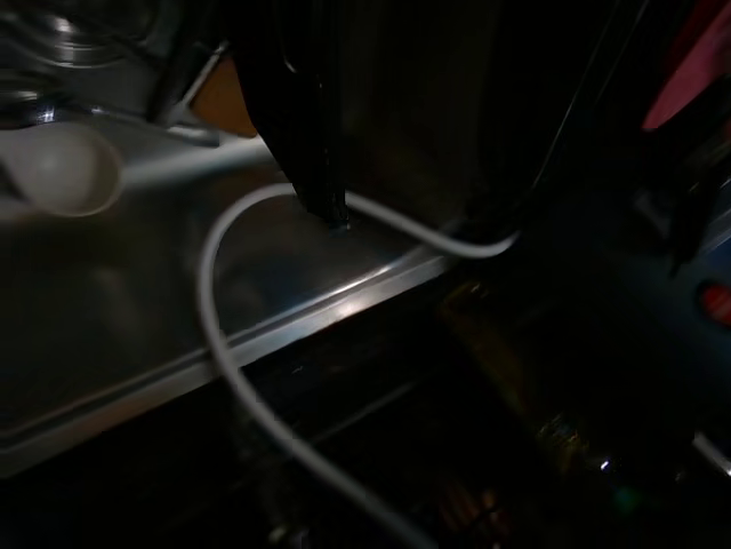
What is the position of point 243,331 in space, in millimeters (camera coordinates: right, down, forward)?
(-105, 43, 391)

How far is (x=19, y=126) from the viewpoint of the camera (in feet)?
1.126

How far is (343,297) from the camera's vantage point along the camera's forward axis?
0.431 metres

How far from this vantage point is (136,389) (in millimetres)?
350

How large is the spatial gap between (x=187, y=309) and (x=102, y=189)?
5.06 inches

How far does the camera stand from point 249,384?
0.411 m

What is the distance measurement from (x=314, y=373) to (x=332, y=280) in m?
0.102

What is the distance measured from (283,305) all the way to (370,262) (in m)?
0.096

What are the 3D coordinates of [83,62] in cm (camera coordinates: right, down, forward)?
(-21.8, -17.0, 34.7)

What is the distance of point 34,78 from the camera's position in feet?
1.107

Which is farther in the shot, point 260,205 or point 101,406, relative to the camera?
point 260,205

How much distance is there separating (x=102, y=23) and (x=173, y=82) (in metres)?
0.067

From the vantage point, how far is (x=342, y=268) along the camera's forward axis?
43.8 centimetres

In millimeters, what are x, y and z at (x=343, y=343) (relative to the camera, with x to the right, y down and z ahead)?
(-22, 63, 458)

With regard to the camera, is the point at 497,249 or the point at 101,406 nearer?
the point at 101,406

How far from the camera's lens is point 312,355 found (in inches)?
17.25

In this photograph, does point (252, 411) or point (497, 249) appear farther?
point (497, 249)

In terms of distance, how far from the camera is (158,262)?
0.405 m

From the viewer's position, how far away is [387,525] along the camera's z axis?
1.046 feet

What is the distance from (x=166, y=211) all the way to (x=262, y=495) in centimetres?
27.3
